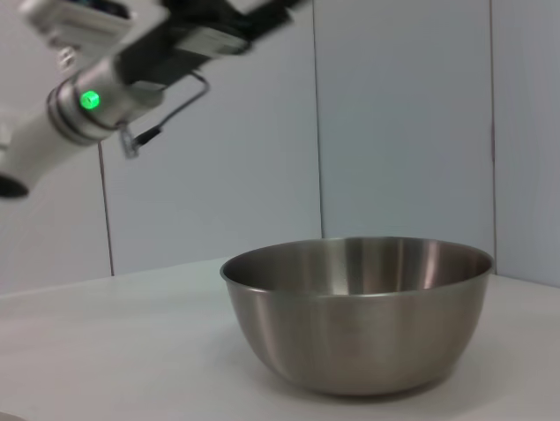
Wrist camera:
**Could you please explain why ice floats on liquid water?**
Ice floats because water expands as it freezes, making ice less dense than liquid water.

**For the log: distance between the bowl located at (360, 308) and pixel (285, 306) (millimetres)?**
52 mm.

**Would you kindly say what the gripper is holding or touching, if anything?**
The gripper doesn't appear to be holding or touching anything.

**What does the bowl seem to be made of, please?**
Shiny metal, likely stainless steel

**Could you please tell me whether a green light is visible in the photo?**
Yes, a small green light is glowing on the robotic equipment at the upper left.

